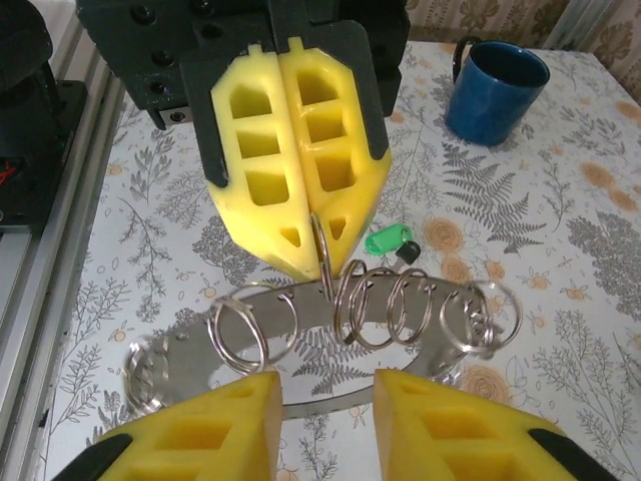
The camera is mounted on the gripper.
If the blue mug were slid right in the camera's view with the gripper held still, would the two get closer?
Answer:
no
From the middle of the image, which direction, left or right, should a sideways sweep go so that it reaches the border having never met the blue mug?
Answer:
left
